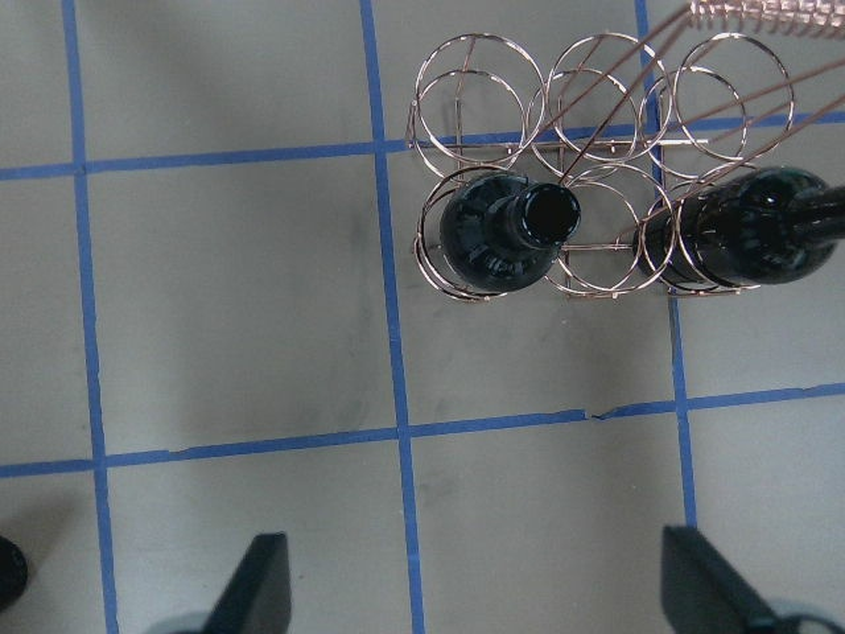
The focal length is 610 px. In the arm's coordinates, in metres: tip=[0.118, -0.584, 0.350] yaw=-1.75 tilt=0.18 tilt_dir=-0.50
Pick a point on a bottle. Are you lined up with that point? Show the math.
Bottle: pixel (506, 223)
Where the gripper would land: (418, 420)
Gap right in the picture ≈ 0.034 m
Gap up in the picture ≈ 0.111 m
Picture right, in the arm's axes = (cos(yaw), sin(yaw)) = (cos(-1.75), sin(-1.75)) = (-0.178, -0.984)
Picture up, in the arm's axes = (-sin(yaw), cos(yaw)) = (0.984, -0.178)
Move = gap right × picture right + gap up × picture up = 0.034 × (-0.178, -0.984) + 0.111 × (0.984, -0.178) = (0.103, -0.053) m
Target = tip + move = (0.118, -0.584) + (0.103, -0.053) = (0.221, -0.637) m
Length of the move = √(0.103² + (-0.053)²) = 0.116 m
Lined up (within 0.02 m)? 0.116 ≥ 0.02, so no
